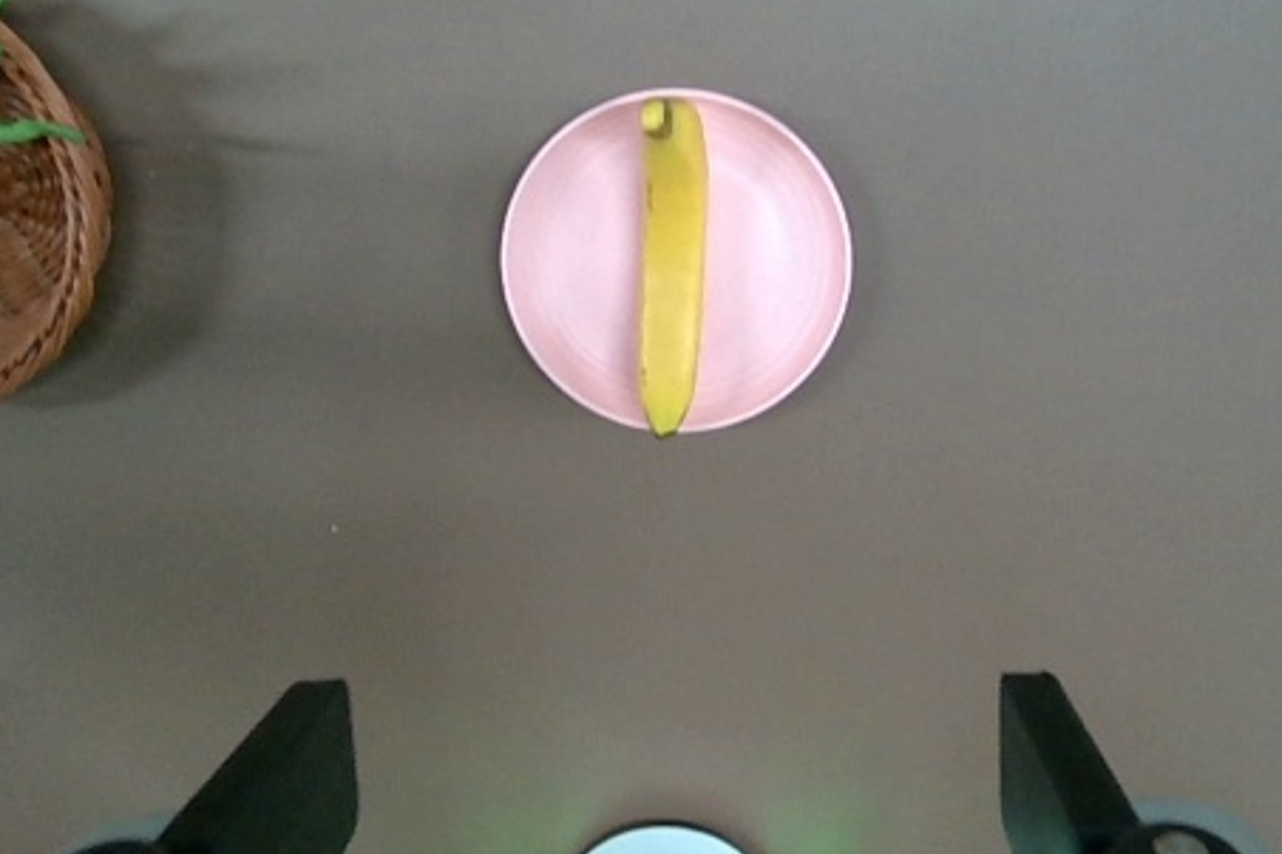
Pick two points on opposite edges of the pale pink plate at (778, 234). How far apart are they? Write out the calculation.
Real span ~ 19.6 cm
Opposite edges: (503, 259), (849, 259)
Span in pixels = 849 - 503 = 346 px
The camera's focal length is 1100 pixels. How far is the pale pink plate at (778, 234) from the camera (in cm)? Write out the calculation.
Depth = focal length * real span / span in pixels = 1100 * 19.6 / 346 = 62.3 cm
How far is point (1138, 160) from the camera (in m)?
0.63
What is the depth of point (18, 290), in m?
0.61
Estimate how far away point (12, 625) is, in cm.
69.1
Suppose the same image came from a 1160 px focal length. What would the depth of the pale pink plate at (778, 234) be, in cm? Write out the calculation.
Depth = focal length * real span / span in pixels = 1160 * 19.6 / 346 = 65.7 cm
